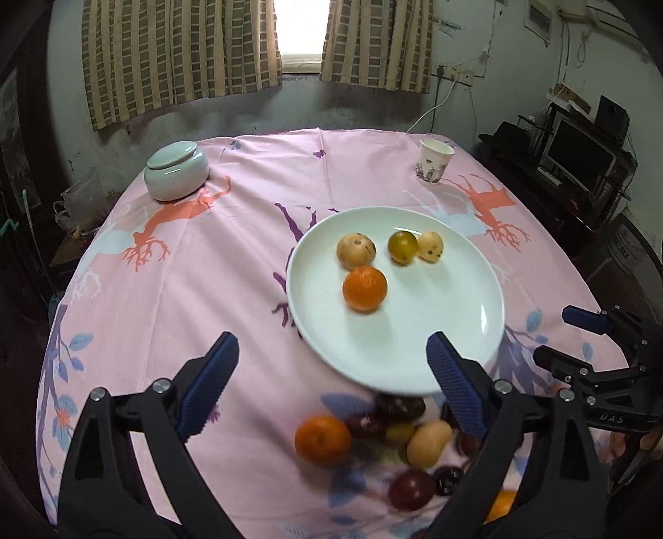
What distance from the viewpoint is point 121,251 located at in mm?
317

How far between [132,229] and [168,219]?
3.10 inches

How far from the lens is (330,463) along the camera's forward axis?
0.519ft

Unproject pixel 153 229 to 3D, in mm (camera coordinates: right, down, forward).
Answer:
(-305, -57, 357)

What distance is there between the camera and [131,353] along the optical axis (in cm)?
21.3

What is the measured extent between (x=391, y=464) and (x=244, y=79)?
43.92 inches

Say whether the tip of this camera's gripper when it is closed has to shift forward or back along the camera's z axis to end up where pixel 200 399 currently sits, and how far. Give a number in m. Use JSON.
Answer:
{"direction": "back", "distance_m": 0.061}

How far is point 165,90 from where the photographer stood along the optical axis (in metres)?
0.717

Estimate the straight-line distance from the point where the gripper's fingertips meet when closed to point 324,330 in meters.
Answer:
0.123

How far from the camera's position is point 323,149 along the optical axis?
0.544 metres

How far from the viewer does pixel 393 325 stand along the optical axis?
26.2cm

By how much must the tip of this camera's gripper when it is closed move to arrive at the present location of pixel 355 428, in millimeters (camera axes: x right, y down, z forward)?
(20, 102, 47)

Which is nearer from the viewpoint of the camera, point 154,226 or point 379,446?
point 379,446

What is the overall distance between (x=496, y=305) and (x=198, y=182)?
53.2 cm

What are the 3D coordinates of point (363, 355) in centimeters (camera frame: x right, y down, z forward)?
(3.1, 9.1, 23.8)

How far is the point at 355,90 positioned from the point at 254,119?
1.523 ft

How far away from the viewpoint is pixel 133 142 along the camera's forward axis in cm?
84.5

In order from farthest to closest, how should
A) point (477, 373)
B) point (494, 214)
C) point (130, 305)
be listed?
point (494, 214), point (130, 305), point (477, 373)

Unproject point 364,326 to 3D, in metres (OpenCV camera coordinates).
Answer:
(0.035, 0.066, 0.261)

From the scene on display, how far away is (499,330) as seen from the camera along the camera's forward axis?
0.228m

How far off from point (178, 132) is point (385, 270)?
3.730 ft

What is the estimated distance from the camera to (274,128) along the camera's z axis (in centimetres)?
101.1

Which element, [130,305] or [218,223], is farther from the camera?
[218,223]

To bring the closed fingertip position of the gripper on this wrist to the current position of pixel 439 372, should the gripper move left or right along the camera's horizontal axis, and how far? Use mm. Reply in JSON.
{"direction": "right", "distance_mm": 45}

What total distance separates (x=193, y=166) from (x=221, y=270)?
243 millimetres

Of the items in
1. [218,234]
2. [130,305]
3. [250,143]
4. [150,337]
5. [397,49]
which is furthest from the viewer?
[397,49]

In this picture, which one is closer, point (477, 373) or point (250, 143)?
point (477, 373)
